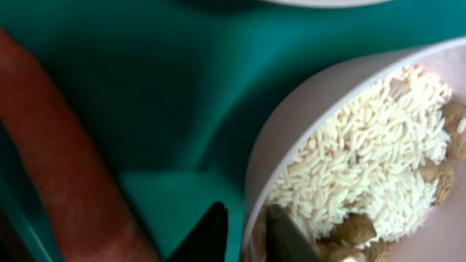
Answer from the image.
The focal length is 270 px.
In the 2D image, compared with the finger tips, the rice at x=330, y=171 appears higher.
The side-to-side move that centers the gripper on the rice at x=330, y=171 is 0.03 m right.
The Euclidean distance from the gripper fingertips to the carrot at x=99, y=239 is 0.05 m.
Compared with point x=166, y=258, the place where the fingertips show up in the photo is higher.
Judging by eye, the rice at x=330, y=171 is 0.11 m from the camera.
